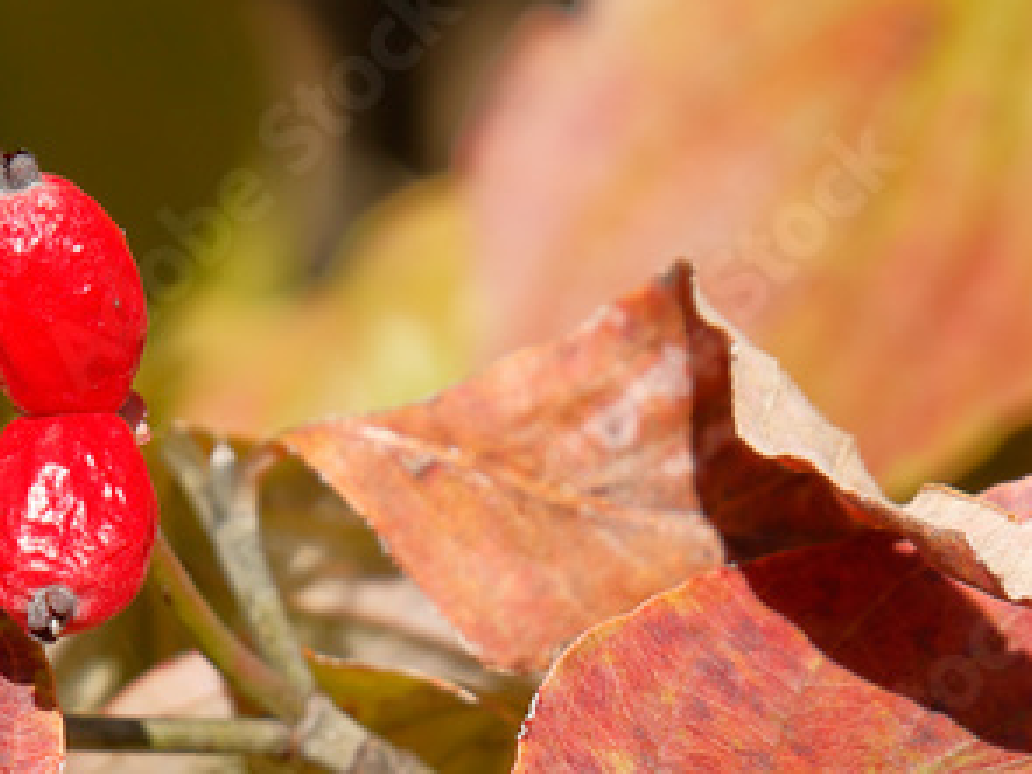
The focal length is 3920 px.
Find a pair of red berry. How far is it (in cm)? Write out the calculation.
Location: (64, 401)
Opposite edges: (29, 155), (71, 628)
Span in pixels = √((71 - 29)² + (628 - 155)²) = 475 px
Physical span ≈ 2.3 cm
Depth = focal length × physical span / span in pixels = 3920 × 2.3 / 475 = 19.0 cm
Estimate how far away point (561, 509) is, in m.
0.200
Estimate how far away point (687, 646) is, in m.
0.182
